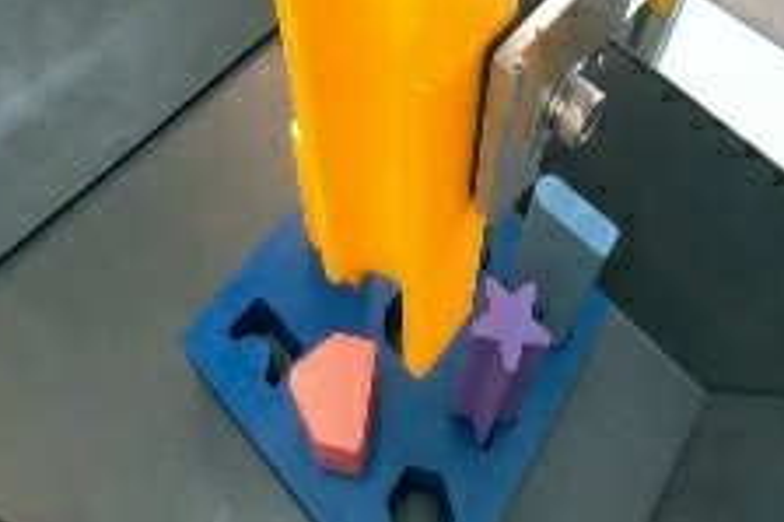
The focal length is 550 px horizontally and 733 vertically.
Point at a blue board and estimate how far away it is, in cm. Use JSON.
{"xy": [285, 289], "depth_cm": 41.2}
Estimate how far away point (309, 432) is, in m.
0.323
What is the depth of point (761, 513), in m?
0.350
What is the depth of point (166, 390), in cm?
42.7
